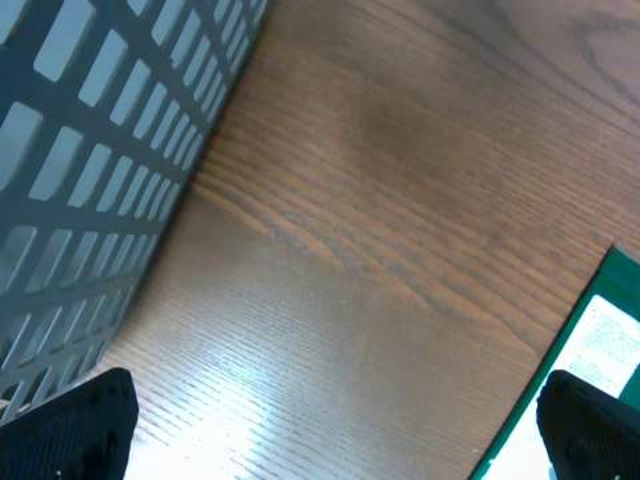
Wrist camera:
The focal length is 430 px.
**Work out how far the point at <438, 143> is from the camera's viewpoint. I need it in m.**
Maybe 0.338 metres.

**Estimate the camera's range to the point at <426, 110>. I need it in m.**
Roughly 0.340 metres from the viewpoint.

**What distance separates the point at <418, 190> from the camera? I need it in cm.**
I'd estimate 33.6 centimetres.

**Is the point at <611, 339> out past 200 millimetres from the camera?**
yes

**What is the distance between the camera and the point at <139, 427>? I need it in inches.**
13.1 inches, roughly.

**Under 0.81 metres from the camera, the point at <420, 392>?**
yes

